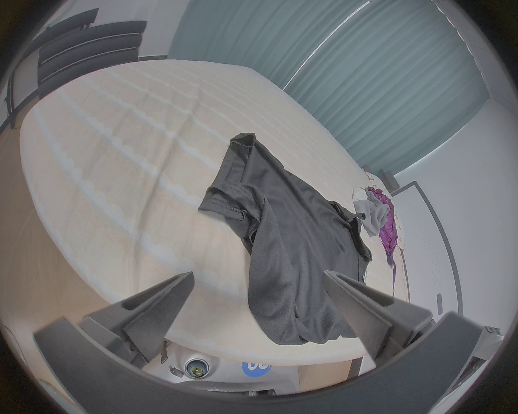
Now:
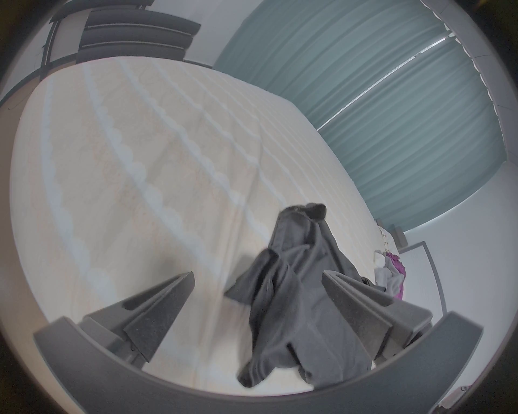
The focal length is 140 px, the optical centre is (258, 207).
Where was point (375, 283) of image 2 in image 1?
[356, 213]
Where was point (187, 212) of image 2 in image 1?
[135, 145]
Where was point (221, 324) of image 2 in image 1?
[153, 203]
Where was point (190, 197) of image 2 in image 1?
[138, 138]
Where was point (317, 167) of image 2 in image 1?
[269, 113]
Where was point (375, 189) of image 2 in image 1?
[355, 136]
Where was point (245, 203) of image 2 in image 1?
[178, 136]
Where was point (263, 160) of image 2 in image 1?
[198, 111]
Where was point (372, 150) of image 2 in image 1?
[343, 97]
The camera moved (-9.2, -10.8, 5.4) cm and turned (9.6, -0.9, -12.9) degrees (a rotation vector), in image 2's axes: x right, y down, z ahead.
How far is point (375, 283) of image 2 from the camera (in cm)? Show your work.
Same point in image 1: (356, 213)
Lens distortion: too large to triangulate
Depth ≈ 41.7 cm
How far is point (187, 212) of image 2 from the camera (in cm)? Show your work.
Same point in image 1: (135, 145)
Lens distortion: too large to triangulate
Depth ≈ 12.2 cm
